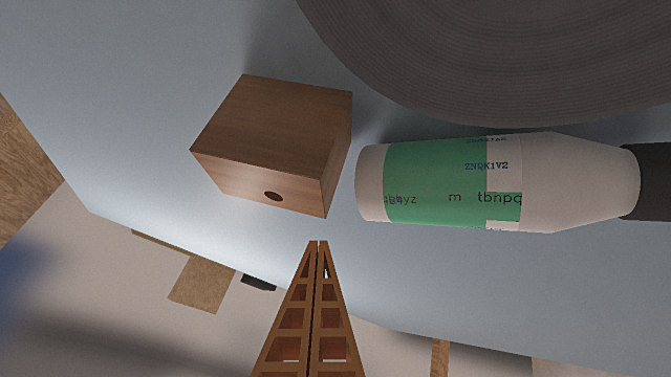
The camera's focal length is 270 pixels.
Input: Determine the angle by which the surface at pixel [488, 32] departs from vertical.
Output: 61 degrees
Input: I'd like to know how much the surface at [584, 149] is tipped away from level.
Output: 83 degrees
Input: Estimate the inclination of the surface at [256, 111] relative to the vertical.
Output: 0 degrees
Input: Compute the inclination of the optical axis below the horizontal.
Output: 29 degrees
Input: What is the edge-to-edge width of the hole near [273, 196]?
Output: 0.01 m
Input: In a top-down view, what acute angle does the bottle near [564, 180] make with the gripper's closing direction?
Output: 23 degrees
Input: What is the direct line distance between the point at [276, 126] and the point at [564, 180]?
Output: 0.12 m
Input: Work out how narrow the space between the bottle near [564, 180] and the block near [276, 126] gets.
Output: 0.01 m
